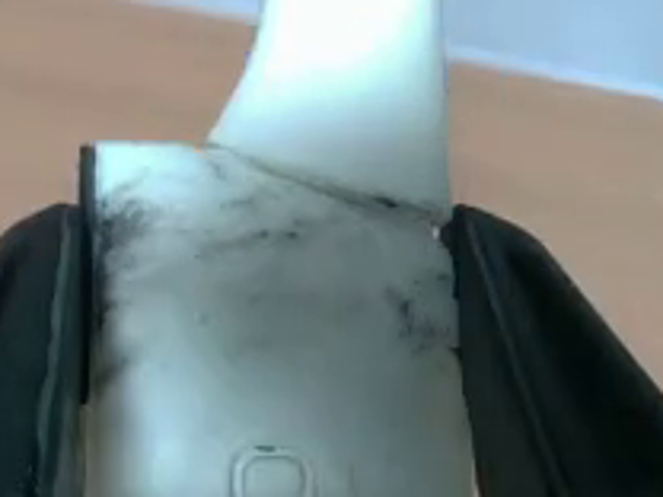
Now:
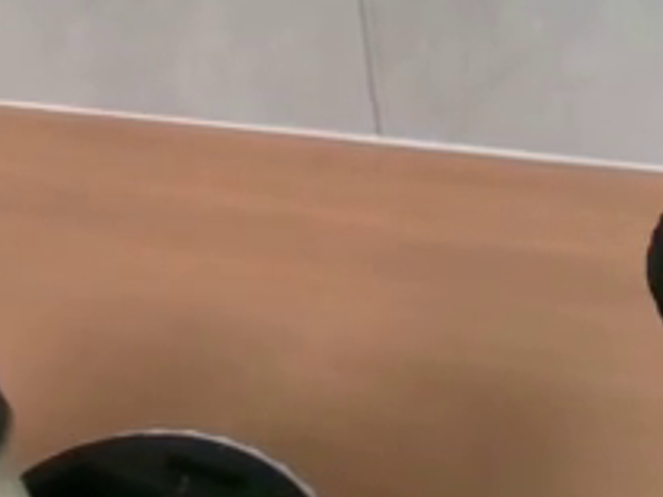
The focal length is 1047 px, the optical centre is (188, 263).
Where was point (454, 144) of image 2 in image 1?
hidden
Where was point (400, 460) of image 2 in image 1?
hidden
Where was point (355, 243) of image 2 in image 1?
hidden
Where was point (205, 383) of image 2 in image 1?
hidden
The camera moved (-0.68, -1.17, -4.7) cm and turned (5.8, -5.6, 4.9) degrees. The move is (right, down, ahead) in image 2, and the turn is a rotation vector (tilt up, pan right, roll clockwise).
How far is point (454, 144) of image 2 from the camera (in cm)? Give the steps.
In image 1: hidden, so can't triangulate
Depth by eye ≈ 80.5 cm
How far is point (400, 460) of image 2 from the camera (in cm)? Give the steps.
In image 1: hidden, so can't triangulate
Depth by eye ≈ 59.9 cm
